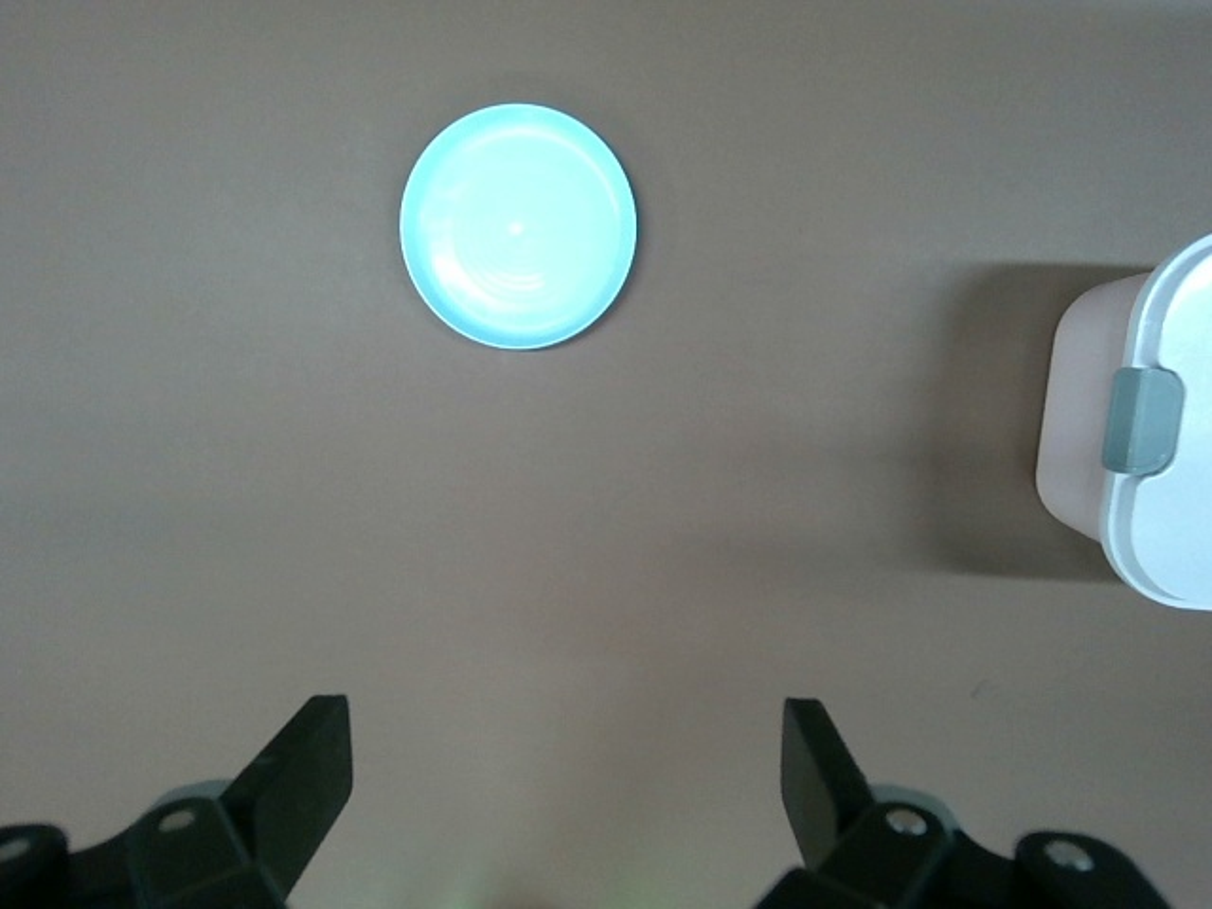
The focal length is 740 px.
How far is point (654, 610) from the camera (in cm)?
63.4
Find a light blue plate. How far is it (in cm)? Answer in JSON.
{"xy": [519, 203], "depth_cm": 58.0}
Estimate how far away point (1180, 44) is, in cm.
55.1
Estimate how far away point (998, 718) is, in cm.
64.0
